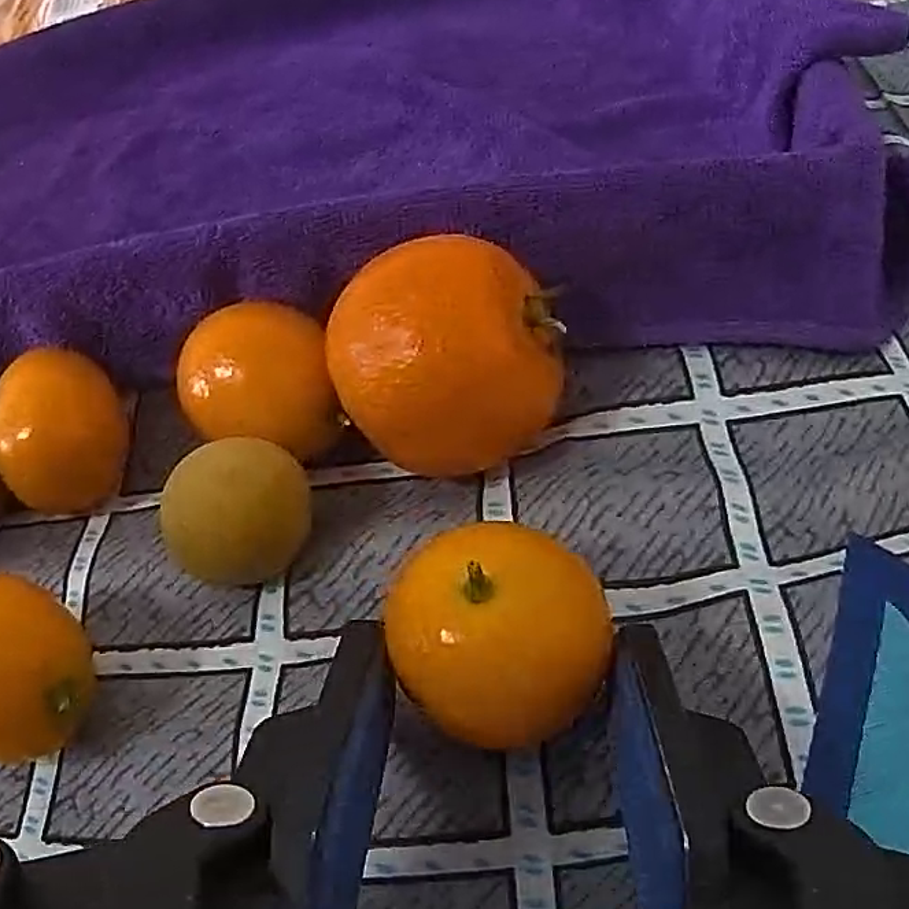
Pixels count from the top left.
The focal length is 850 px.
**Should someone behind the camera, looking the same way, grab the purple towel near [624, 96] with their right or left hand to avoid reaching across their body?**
right

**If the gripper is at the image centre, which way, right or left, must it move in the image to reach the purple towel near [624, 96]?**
right

